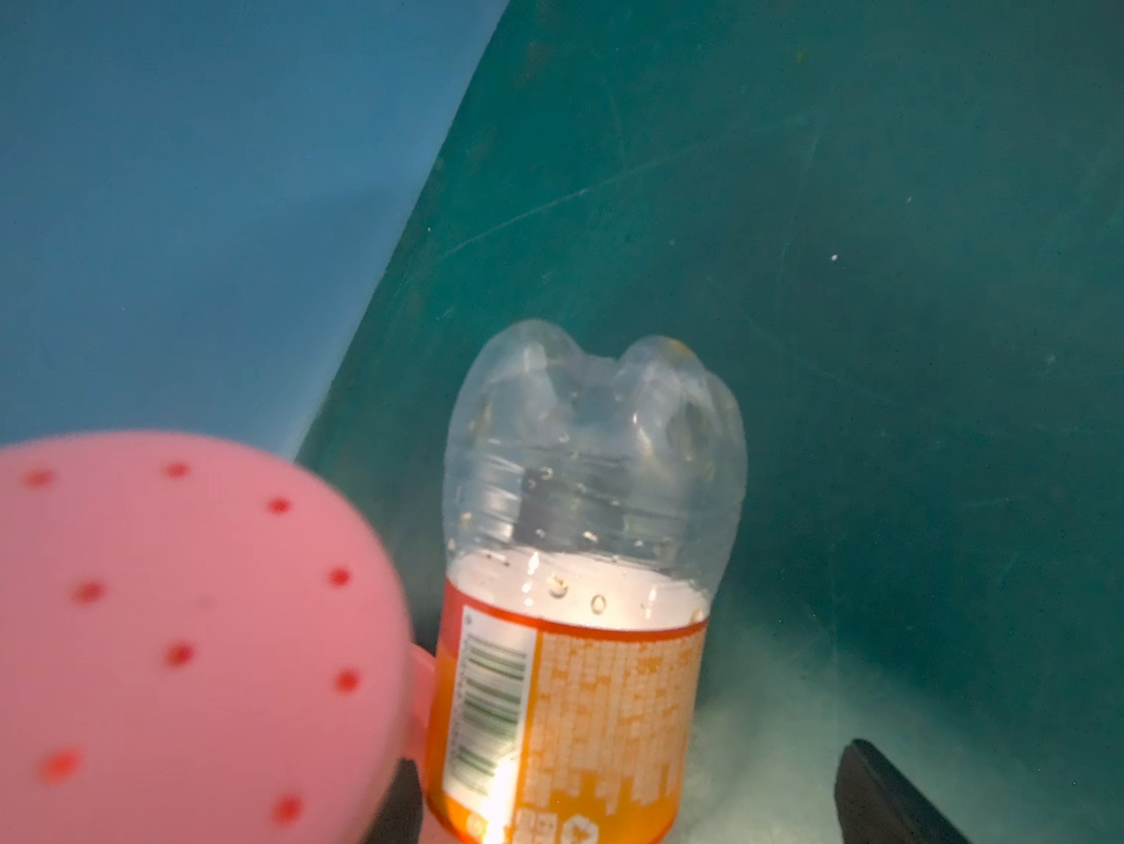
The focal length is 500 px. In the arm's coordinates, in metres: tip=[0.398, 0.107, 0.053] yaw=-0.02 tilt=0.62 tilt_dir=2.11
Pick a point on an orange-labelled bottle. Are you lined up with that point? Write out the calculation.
Orange-labelled bottle: at (575, 692)
Where the gripper would land, going straight down: (618, 766)
Gap right in the image ≈ -0.003 m
Gap up in the image ≈ 0.016 m
Image right, in the arm's axes = (cos(yaw), sin(yaw)) = (cos(-0.02), sin(-0.02)) = (1.000, -0.020)
Image up, in the arm's axes = (-sin(yaw), cos(yaw)) = (0.020, 1.000)
Move = gap right * image right + gap up * image up = -0.003 * (1.000, -0.020) + 0.016 * (0.020, 1.000) = (-0.003, 0.016) m
New position = tip + move = (0.398, 0.107) + (-0.003, 0.016) = (0.395, 0.123) m
Length of the move = sqrt((-0.003)^2 + 0.016^2) = 0.016 m
Lined up (within 0.02 m)? 0.016 < 0.02, so yes
